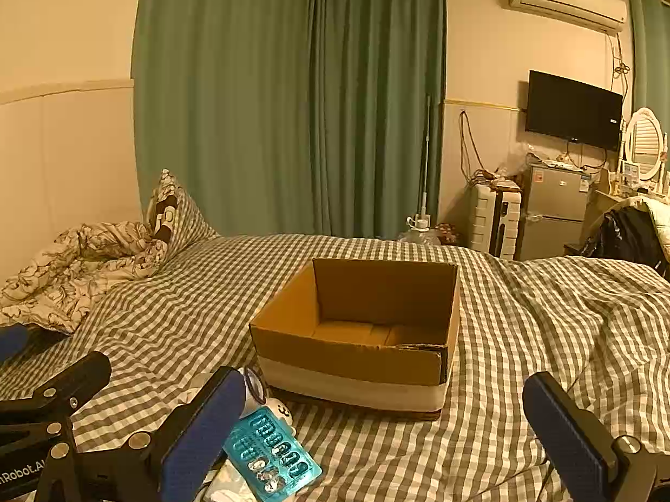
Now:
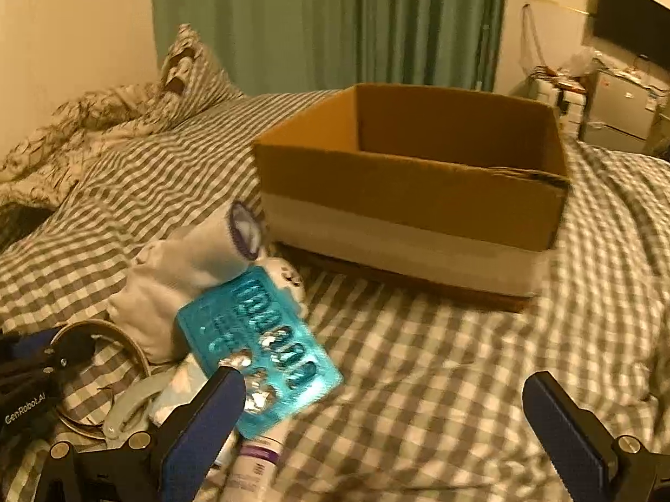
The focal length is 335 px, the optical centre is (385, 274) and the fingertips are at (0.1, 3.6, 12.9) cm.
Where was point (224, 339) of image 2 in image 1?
[249, 451]
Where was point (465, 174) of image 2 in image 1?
[382, 351]
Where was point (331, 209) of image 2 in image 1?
[305, 369]
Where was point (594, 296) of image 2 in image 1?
[495, 400]
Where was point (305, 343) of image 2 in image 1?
[298, 452]
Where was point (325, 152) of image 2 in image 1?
[297, 337]
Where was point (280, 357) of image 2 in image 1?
[284, 460]
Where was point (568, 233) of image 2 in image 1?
[477, 356]
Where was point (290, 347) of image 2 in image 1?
[289, 454]
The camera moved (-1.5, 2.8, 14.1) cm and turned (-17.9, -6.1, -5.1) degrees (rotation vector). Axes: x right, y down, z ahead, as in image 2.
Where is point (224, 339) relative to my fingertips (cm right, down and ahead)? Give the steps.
Match in image 1: (249, 451)
Lens distortion: too large to triangulate
Estimated depth ≈ 17.7 cm
Right of the camera ≈ -9.4 cm
Down from the camera ≈ 3.8 cm
Offset = (right, down, depth) − fingertips = (-9.4, 3.8, 17.7) − (0.1, 3.6, 12.9) = (-9.5, 0.2, 4.8) cm
Between the fingers? no
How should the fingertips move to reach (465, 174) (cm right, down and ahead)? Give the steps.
Match in image 1: (382, 351)
Lens distortion: too large to triangulate
Estimated depth ≈ 16.9 cm
Right of the camera ≈ 4.2 cm
Down from the camera ≈ -5.3 cm
Offset = (right, down, depth) − fingertips = (4.2, -5.3, 16.9) − (0.1, 3.6, 12.9) = (4.1, -8.9, 4.0) cm
Between the fingers? no
